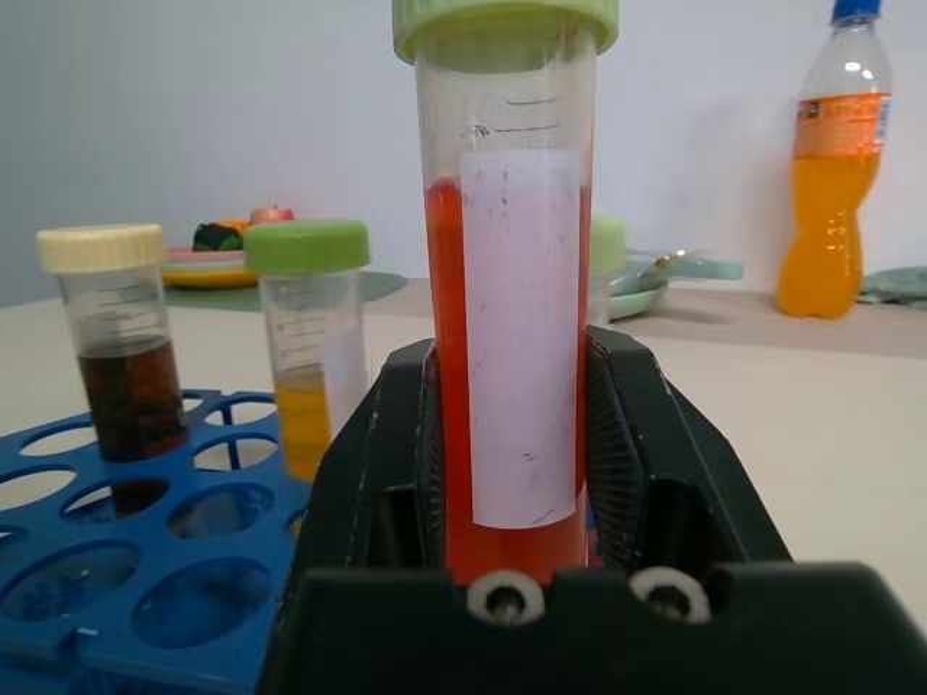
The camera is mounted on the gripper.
Query: Need the green cap at (304, 246)'s length. Reply in plain English.
Result: I'd say 3.3 centimeters.
Query: Depth reading at the green cap at (304, 246)? Reply in plain English.
Result: I'd estimate 14.8 centimeters.
Query: The green cap at (304, 246) — how wide is it in reality? Reply in plain English.
Result: Just about 1.4 centimeters.
